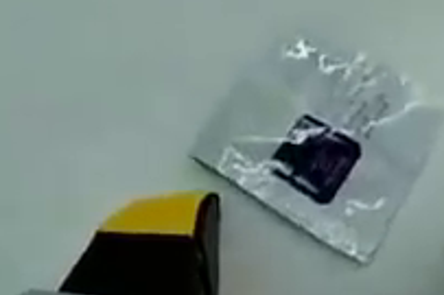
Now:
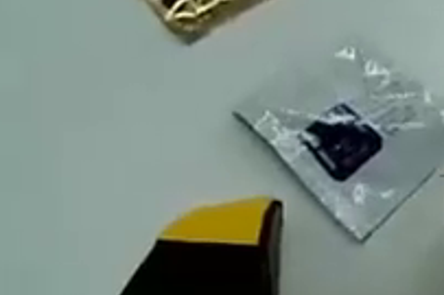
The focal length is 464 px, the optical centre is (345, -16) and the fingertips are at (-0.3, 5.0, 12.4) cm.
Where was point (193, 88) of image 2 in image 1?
[205, 16]
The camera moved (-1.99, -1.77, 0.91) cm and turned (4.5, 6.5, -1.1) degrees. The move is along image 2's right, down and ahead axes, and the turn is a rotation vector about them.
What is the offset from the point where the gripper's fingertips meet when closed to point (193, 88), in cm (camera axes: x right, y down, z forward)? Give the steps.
Same point in image 1: (205, 16)
Lens distortion: large, but it mostly cancels out here
With the camera's turn undone = (205, 16) rotated by (-4.5, -6.5, 1.1) degrees = (143, 52)
Parallax in x = 143 − 193 = -50 px
Pixels from centre = 143 − 345 = -202 px
Depth = (focal length × move right − pixels from centre × move ahead) / parallax = (464 × (-1.99) − (-202) × 0.91) / (-50) = (-923.36 − (-183.82)) / (-50) = -739.54 / (-50) = 14.8 cm
Right of the camera ≈ -5.1 cm
Down from the camera ≈ 3.5 cm
Offset = (right, down, depth) − fingertips = (-5.1, 3.5, 14.8) − (-0.3, 5.0, 12.4) = (-4.8, -1.5, 2.4) cm
Between the fingers? no
